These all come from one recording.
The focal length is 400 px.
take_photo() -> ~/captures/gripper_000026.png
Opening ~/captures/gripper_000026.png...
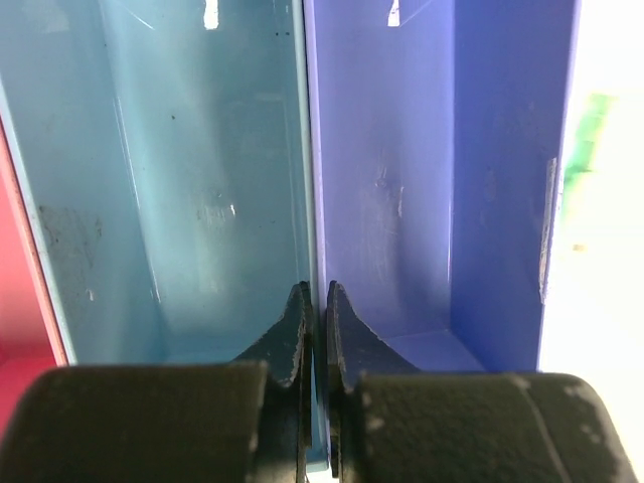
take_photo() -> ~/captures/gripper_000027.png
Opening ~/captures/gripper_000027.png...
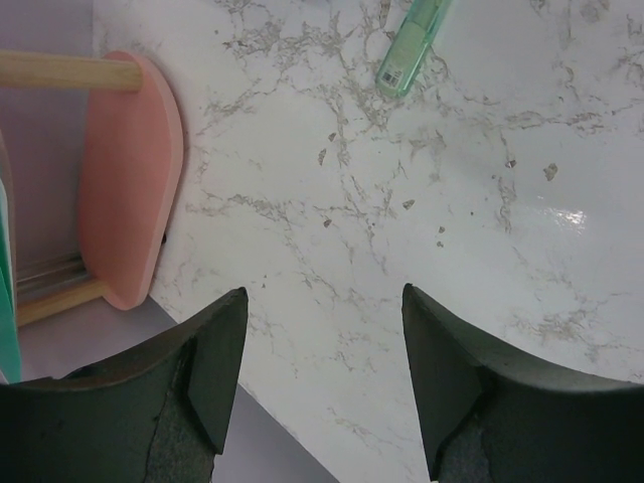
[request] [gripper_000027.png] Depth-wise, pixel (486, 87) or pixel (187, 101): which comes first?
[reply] It's pixel (486, 87).
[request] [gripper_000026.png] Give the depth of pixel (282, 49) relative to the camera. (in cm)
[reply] That's 17 cm.
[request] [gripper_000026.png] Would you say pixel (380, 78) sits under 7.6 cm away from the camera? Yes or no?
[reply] No.
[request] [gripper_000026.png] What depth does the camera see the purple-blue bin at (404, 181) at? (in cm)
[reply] Approximately 19 cm.
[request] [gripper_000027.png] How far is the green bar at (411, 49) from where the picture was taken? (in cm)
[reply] 27 cm or so.
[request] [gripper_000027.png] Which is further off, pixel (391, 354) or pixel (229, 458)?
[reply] Looks like pixel (229, 458).
